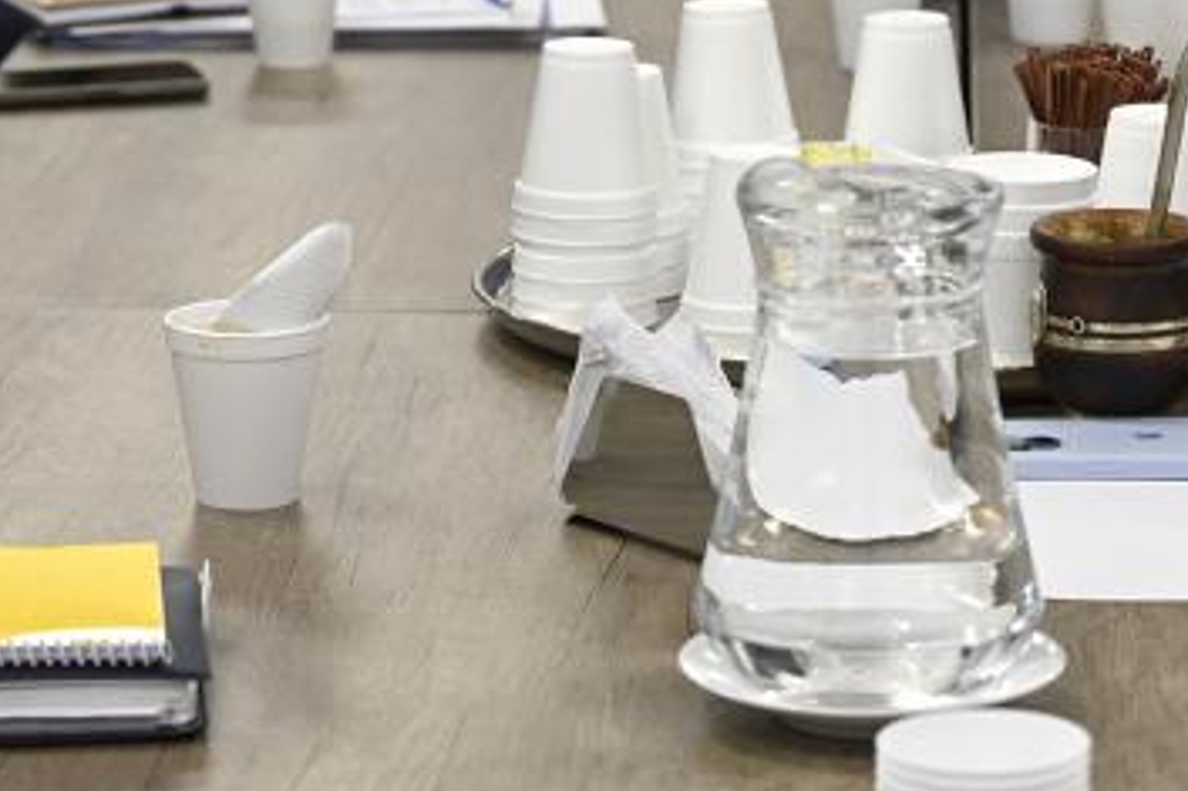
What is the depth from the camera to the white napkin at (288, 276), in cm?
152.1
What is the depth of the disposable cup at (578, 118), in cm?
173.4
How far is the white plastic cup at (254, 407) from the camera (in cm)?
150.5
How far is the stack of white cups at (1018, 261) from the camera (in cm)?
163.4
